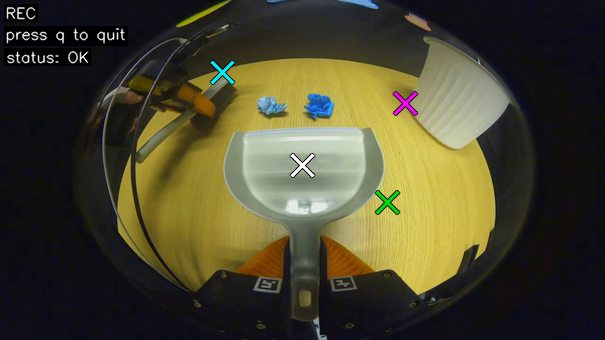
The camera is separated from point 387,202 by 0.158 m.
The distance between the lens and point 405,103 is 0.232 m.
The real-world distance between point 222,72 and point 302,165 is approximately 0.447 m.
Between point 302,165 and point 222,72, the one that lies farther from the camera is point 222,72.
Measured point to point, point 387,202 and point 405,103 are 0.248 m apart.
